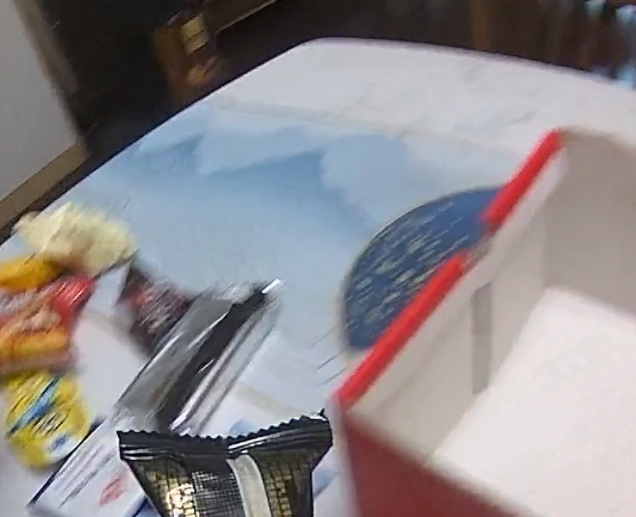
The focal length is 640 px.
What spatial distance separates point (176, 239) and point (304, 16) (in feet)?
9.374

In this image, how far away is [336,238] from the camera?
0.459 meters

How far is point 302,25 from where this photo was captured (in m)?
2.981

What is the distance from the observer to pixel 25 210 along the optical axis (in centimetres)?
213.9

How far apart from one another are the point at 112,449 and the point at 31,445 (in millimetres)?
63

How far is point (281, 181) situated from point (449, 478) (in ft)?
1.240

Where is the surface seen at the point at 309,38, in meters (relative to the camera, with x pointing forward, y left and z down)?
(2.822, 0.018, -1.011)

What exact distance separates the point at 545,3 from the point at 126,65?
2019 mm

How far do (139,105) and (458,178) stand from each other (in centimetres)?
221.7

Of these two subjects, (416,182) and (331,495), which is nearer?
(331,495)

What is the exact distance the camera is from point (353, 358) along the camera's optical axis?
1.212 ft

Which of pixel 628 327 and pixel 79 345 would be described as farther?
pixel 79 345

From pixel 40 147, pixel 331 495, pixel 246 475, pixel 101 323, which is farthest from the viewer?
pixel 40 147

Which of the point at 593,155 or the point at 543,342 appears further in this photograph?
the point at 543,342

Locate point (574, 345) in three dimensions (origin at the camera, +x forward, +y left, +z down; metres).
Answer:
(0.348, -0.148, 0.044)

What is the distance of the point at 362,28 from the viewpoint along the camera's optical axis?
2848mm

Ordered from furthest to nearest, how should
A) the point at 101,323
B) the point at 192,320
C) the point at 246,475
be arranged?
the point at 101,323 > the point at 192,320 > the point at 246,475

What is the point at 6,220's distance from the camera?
6.888ft

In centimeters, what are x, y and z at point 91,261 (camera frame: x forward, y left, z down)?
(45.8, 16.6, -0.2)

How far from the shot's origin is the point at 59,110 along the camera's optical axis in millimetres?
2172

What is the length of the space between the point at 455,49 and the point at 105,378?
2468 millimetres

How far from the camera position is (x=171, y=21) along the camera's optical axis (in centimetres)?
240.2

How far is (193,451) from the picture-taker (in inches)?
5.17
